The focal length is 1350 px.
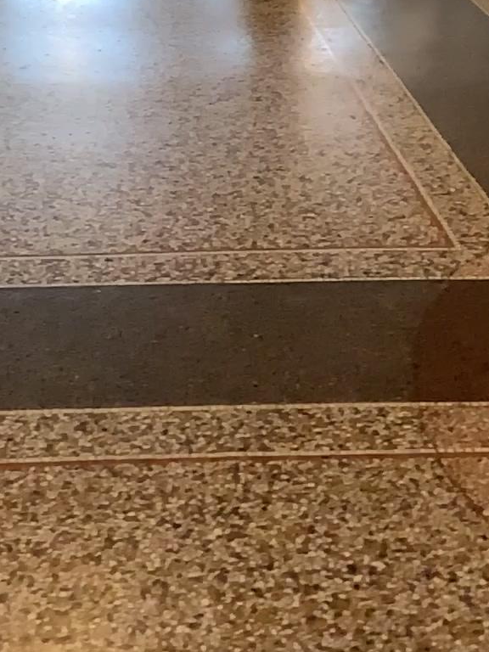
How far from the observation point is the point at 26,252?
3485 mm

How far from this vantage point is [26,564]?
2386mm

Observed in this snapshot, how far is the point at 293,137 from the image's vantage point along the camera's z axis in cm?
427

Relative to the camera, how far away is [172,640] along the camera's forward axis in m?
2.23

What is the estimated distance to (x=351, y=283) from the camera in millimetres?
3379

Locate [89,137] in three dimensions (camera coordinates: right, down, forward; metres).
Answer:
(-0.49, -0.59, 4.23)

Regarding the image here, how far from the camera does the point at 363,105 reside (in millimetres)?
4536

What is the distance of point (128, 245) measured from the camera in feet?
11.6

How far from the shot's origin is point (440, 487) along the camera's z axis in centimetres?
263

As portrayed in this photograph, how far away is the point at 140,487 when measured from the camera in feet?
8.53

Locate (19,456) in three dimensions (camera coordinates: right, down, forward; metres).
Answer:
(-0.44, 0.25, 2.67)
